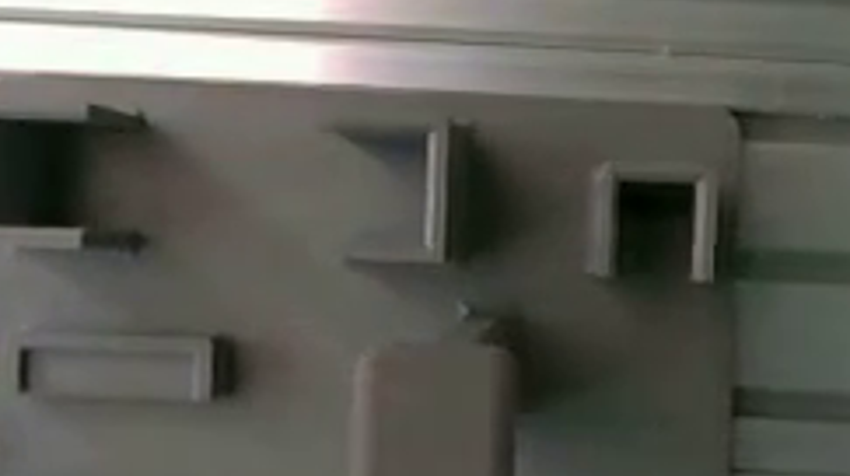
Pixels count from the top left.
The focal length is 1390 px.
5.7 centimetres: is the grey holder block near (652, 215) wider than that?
no
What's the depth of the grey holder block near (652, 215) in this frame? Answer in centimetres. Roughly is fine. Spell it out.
thirty-eight centimetres
